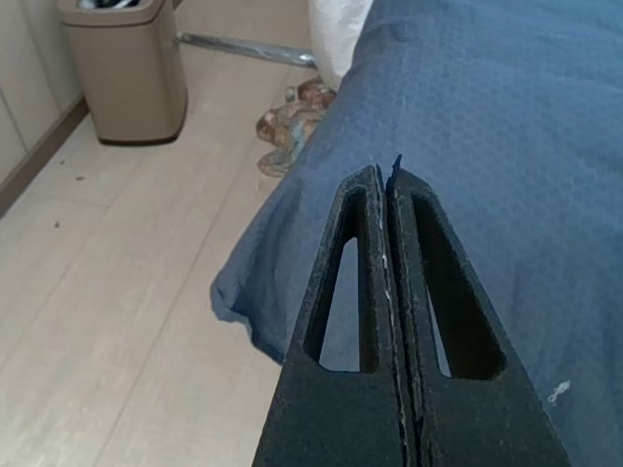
> What's the distance to point (155, 196) from the camera position? In metres, please. Answer in JSON.
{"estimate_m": 1.35}
> does the camera sit more than 0.14 m from point (573, 147)
Answer in JSON.
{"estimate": true}
> From the camera's point of view, is point (386, 61) or point (110, 117) farther away? Answer in JSON.
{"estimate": "point (110, 117)"}
